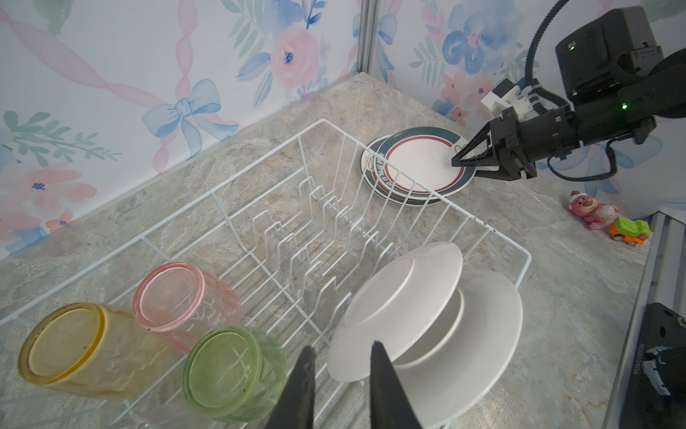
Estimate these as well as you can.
**Question:** Is the distance from the camera to the spot at (322, 78) greater than the distance to the spot at (423, 13)? Return a boolean.
**Answer:** True

**Question:** Can you tell how far the spot at (291, 213) is from the camera?
**Answer:** 42.3 cm from the camera.

**Question:** What distance is the spot at (208, 242) from the camera at?
**Answer:** That's 38.8 cm.

**Question:** What is the Euclidean distance between the spot at (54, 267) and the spot at (60, 249)?
**Answer:** About 3.0 cm.

